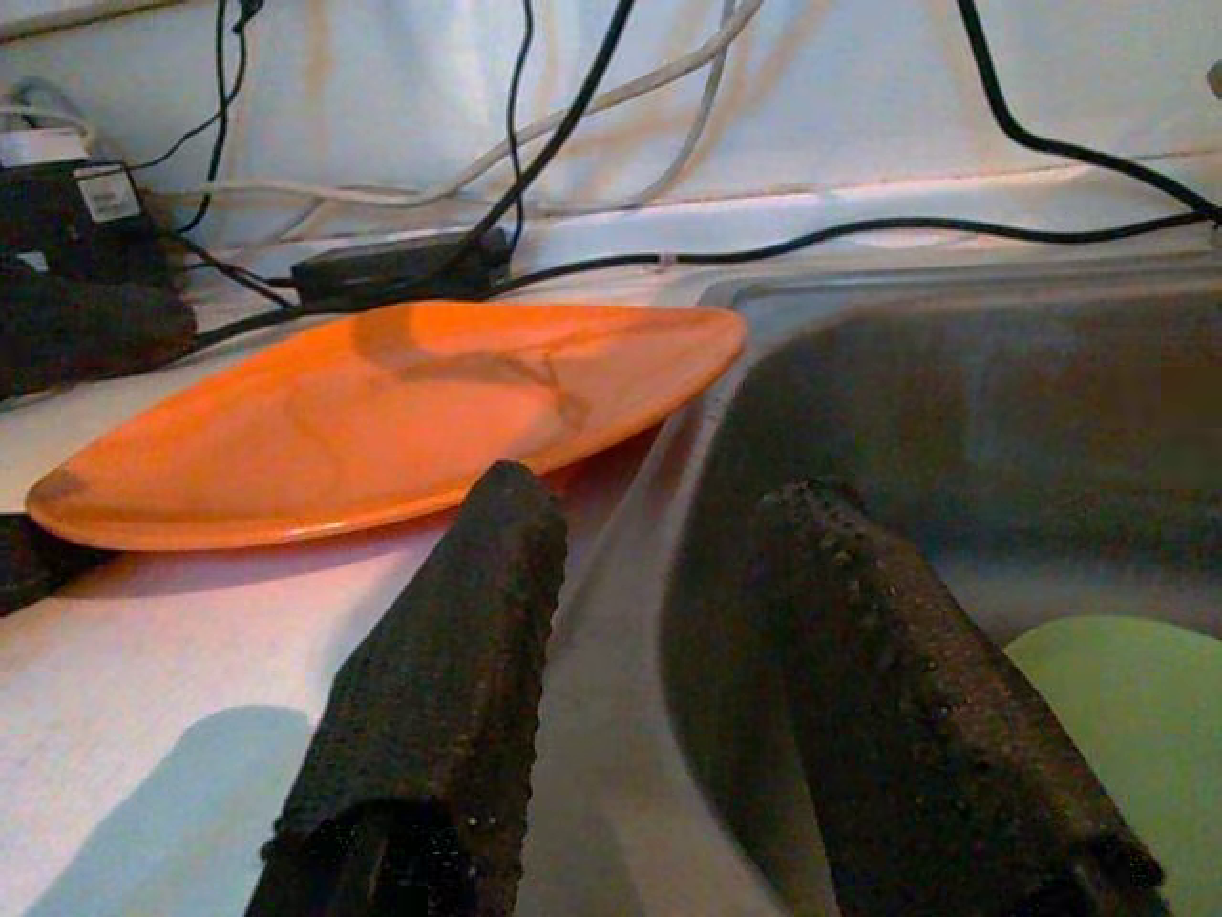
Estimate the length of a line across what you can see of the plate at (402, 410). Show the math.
Actual size ≈ 23.4 cm
Edges: (31, 512), (740, 319)
Size in pixels = √((740 - 31)² + (512 - 319)²) = 735 px
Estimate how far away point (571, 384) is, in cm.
30.3
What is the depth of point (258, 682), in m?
0.164
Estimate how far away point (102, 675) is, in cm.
17.3
